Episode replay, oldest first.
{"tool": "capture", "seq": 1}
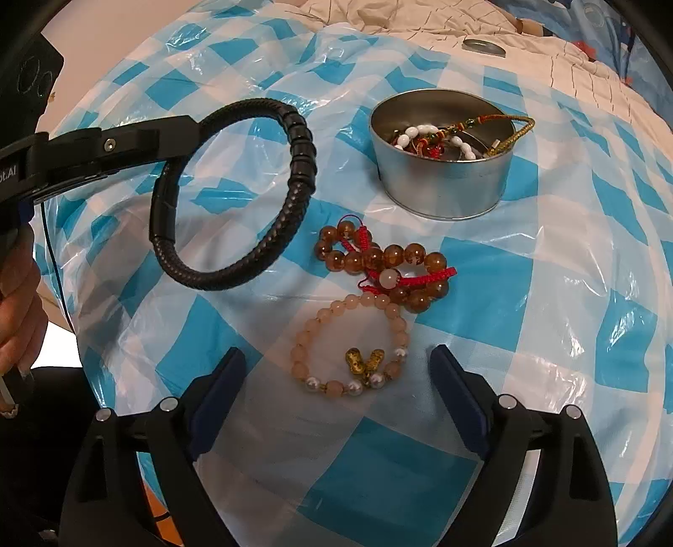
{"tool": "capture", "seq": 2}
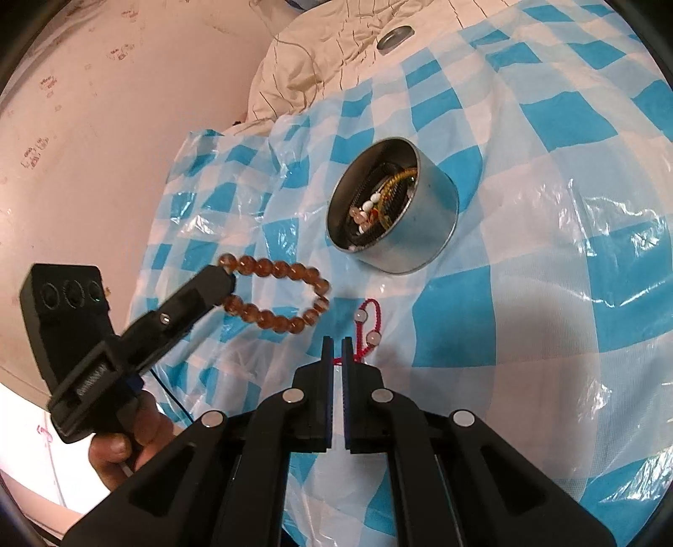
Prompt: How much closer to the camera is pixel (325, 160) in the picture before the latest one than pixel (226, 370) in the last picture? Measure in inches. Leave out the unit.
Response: 4.5

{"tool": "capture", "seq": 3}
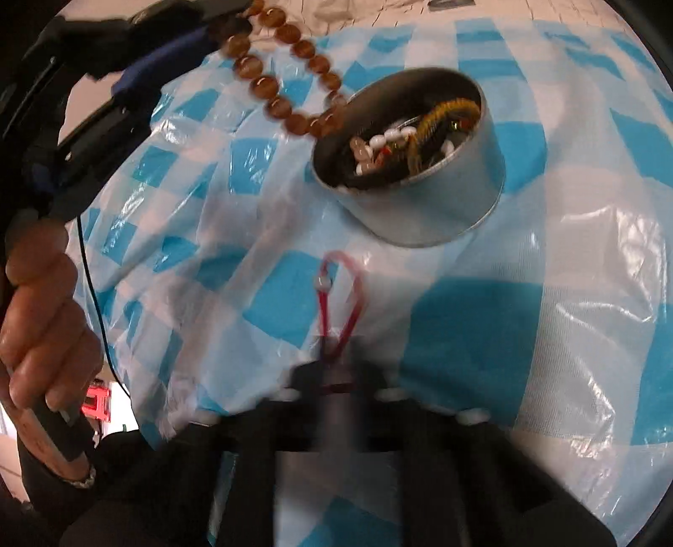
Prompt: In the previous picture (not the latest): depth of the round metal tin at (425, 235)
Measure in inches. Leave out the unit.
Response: 6.4

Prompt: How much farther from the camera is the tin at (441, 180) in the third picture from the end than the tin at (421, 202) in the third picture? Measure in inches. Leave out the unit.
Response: 1.2

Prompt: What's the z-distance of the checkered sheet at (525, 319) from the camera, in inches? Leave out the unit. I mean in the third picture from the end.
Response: 4.2

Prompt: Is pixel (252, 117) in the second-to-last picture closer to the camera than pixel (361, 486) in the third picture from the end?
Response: no

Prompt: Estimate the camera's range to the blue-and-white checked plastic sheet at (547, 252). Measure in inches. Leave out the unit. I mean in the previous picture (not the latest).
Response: 3.9

